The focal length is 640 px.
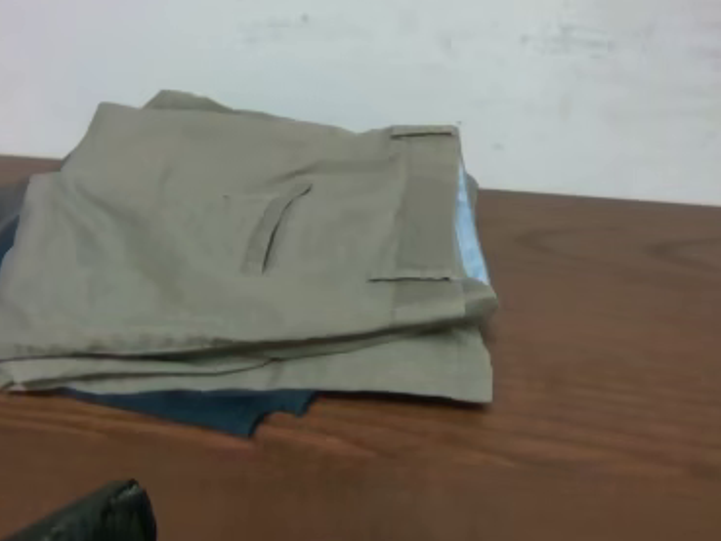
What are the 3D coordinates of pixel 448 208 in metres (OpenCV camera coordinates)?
(0.061, -0.043, 0.431)

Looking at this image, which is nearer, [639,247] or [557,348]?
[557,348]

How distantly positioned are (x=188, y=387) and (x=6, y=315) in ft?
0.330

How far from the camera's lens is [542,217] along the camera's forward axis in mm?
554

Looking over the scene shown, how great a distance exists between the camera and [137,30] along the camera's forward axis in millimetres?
598

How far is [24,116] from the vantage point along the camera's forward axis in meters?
0.659

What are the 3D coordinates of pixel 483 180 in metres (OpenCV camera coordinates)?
(0.120, -0.087, 0.604)

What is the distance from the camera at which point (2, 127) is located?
0.671 m

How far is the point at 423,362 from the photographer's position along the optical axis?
344 millimetres

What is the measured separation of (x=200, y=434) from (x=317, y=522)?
8.5cm

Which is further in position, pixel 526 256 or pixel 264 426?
pixel 526 256

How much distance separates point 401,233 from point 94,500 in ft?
1.066

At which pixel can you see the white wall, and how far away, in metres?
(708, 51), 0.510 metres

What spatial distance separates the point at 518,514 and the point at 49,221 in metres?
0.304

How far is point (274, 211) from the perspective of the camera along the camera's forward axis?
410 mm

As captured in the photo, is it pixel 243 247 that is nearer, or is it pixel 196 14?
pixel 243 247

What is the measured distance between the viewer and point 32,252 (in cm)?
37.7

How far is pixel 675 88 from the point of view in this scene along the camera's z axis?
53.0 centimetres
